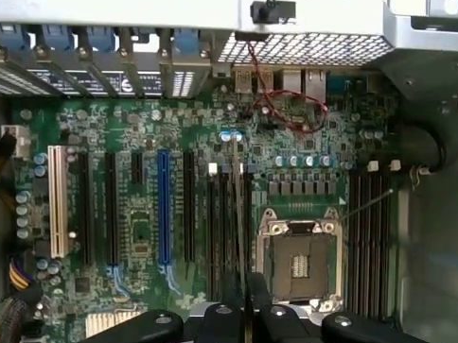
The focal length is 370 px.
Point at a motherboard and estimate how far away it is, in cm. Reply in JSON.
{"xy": [136, 189], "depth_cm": 30.6}
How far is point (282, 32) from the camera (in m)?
0.16
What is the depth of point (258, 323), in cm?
11.1
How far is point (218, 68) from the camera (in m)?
0.28
